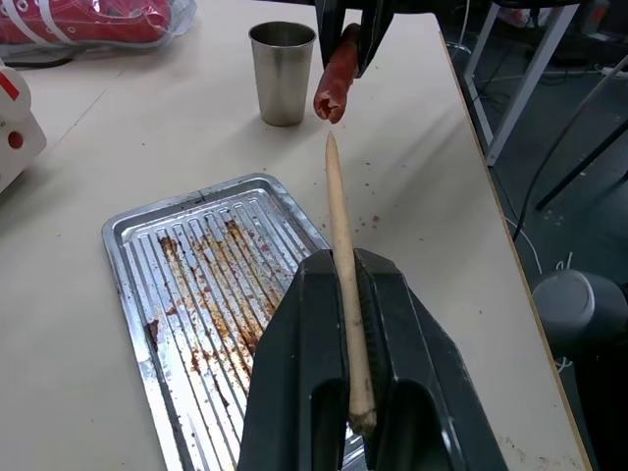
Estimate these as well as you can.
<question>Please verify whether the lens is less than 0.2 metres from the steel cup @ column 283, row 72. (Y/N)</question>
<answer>N.</answer>
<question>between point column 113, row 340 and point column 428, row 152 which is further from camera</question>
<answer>Point column 428, row 152.</answer>
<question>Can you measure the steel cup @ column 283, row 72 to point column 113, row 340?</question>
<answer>0.261 metres.</answer>
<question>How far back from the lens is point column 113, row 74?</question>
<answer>0.455 metres.</answer>
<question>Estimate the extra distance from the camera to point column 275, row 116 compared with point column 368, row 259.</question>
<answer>0.303 metres.</answer>
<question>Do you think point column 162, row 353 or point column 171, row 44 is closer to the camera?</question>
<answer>Point column 162, row 353.</answer>
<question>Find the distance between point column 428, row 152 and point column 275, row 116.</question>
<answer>0.155 metres.</answer>
